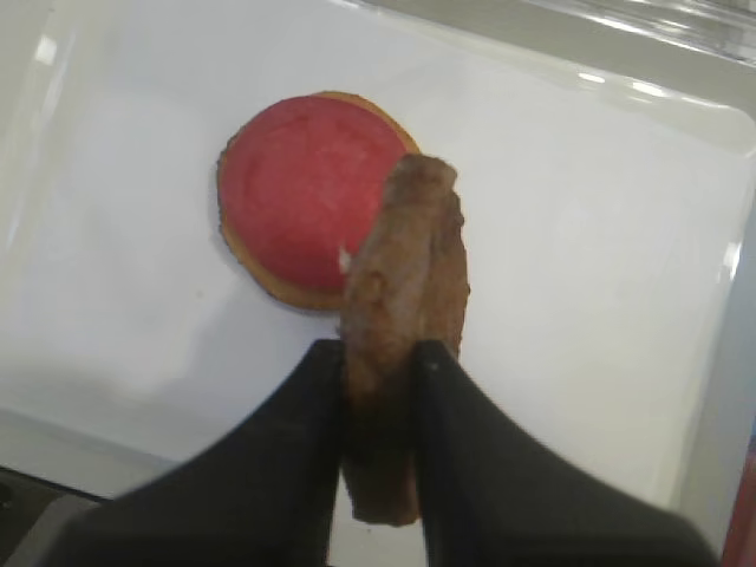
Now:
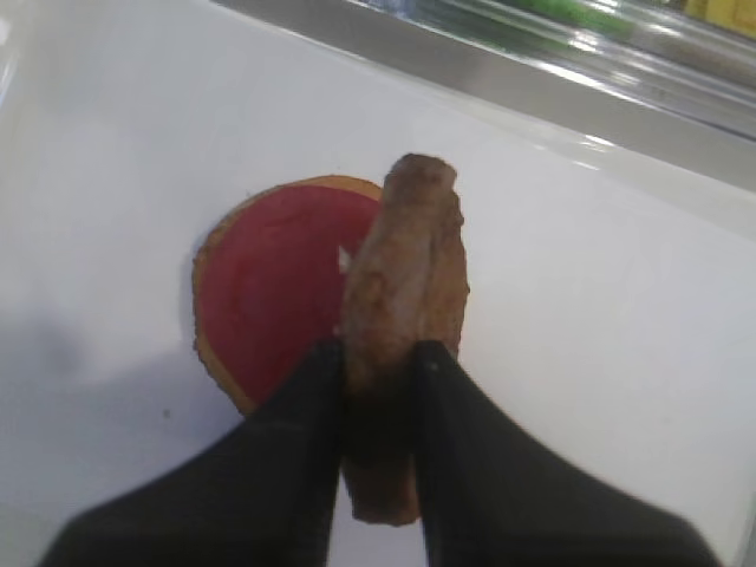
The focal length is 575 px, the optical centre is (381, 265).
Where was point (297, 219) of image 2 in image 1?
[296, 123]
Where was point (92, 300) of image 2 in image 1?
[140, 203]
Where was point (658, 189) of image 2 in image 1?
[609, 96]
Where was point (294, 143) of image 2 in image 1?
[296, 72]
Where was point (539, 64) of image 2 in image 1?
out of view
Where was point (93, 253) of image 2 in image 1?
[140, 165]
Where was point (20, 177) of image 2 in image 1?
[82, 108]
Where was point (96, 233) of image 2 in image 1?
[141, 150]
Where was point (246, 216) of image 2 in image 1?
[255, 122]
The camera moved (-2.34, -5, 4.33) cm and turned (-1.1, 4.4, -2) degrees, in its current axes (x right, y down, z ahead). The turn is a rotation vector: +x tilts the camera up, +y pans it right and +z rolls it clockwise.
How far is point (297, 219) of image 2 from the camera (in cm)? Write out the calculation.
Match in image 1: (296, 123)
Lens distortion: small
Corrected for the turn = (296, 123) rotated by (1.1, -4.4, 2) degrees = (255, 105)
Shift in y = 105 - 219 = -114 px
Pixels from centre = 105 - 265 = -160 px
Depth = (focal length · move down - pixels from centre · move ahead) / shift = (575 · (-5) - (-160) · 4.33) / (-114) = (-2875 - (-692.8)) / (-114) = -2182.2 / (-114) = 19.1 cm
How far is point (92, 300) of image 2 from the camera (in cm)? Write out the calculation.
Match in image 1: (140, 203)
Lens distortion: small
Corrected for the turn = (140, 203) rotated by (1.1, -4.4, 2) degrees = (88, 180)
Shift in y = 180 - 300 = -120 px
Pixels from centre = 180 - 265 = -85 px
Depth = (focal length · move down - pixels from centre · move ahead) / shift = (575 · (-5) - (-85) · 4.33) / (-120) = (-2875 - (-368.05)) / (-120) = -2506.95 / (-120) = 20.9 cm
